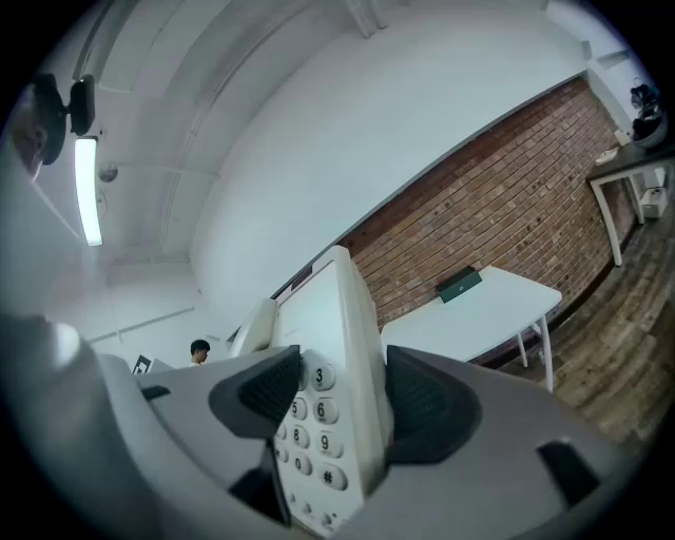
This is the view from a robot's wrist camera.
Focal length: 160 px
Checking: how far is the spot at pixel 400,370 from my camera right now, in millimeters?
Answer: 74 mm
Checking: how far is the spot at pixel 192,306 from my camera right now, in millimeters?
Answer: 1994 mm
Checking: how far is the spot at pixel 384,333 from my camera right now, in millimeters?
Answer: 1011 mm
Checking: how far is the spot at pixel 445,371 from my camera right now, in millimeters?
Answer: 53 mm
Checking: how far is the spot at pixel 416,220 from my camera right now, in millimeters?
Answer: 923 mm
Checking: how far is the spot at pixel 336,340 from my camera right now, in millimeters?
Answer: 91 mm
what depth is the spot at pixel 336,416 at
Report lengths in millimeters.
Answer: 66 mm
